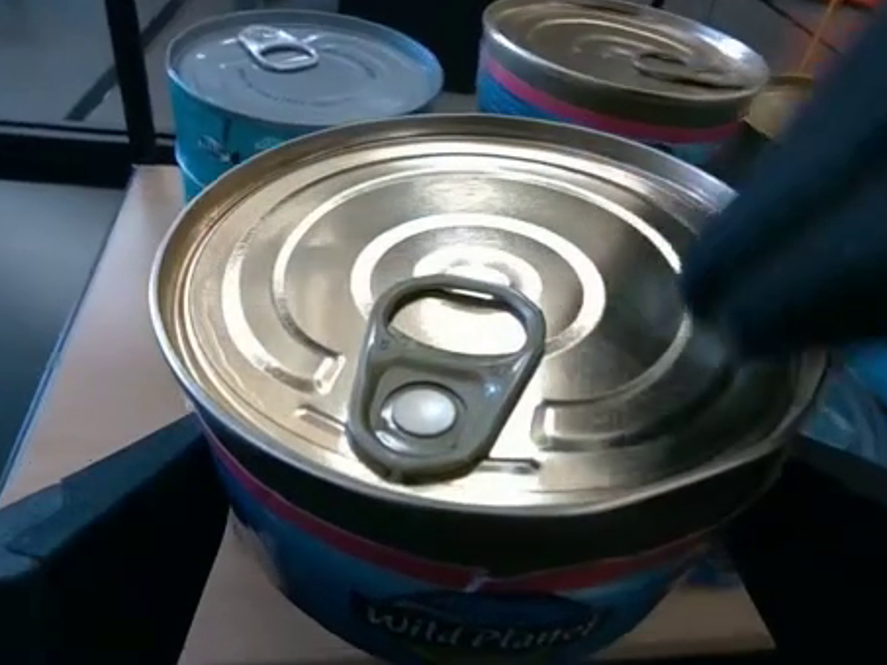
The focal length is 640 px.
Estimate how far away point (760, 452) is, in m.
0.07
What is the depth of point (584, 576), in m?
0.07
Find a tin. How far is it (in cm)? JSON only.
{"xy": [463, 370], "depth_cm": 7.5}
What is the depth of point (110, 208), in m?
0.31
